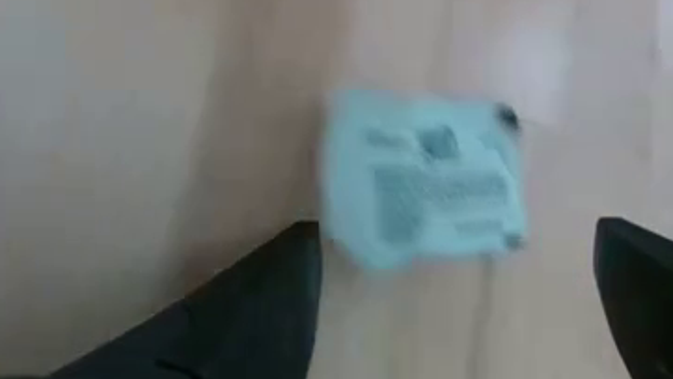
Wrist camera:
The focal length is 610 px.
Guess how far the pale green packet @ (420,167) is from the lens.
approx. 11.4 cm

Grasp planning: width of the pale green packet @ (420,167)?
approx. 3.1 cm

